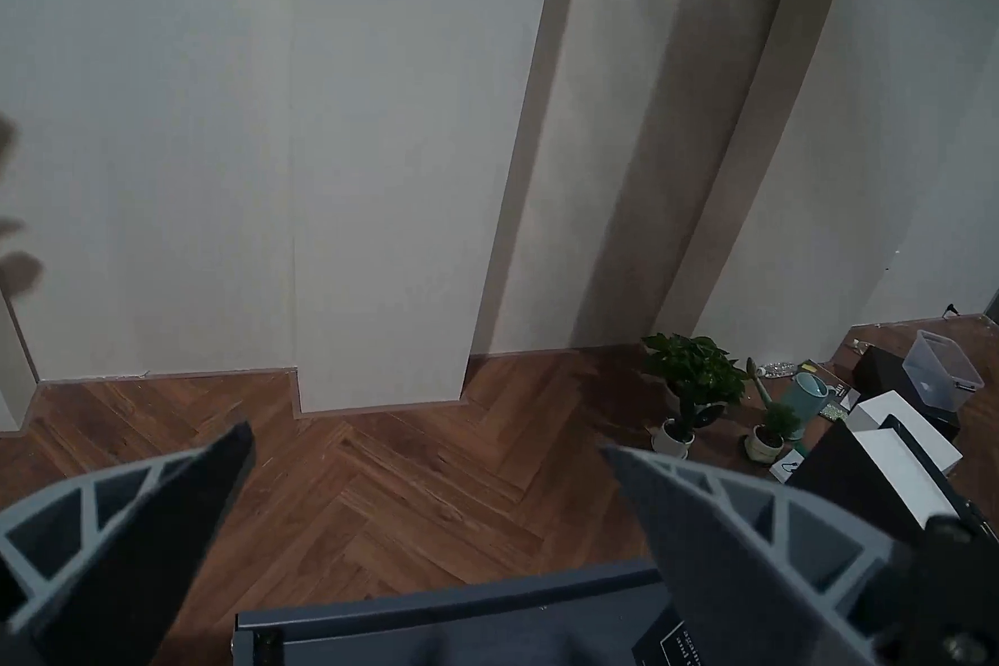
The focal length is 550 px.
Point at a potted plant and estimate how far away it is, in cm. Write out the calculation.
Location: (764, 443)
Endpoints: (754, 461), (789, 405)
Apparent size = sqrt((789 - 754)^2 + (461 - 405)^2) = 66 px
Real size: about 20.4 cm
Depth = focal length * real size / apparent size = 550 * 20.4 / 66 = 170.0 cm
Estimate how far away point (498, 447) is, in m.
1.581
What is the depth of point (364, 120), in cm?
114.5
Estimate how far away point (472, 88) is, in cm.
115.9
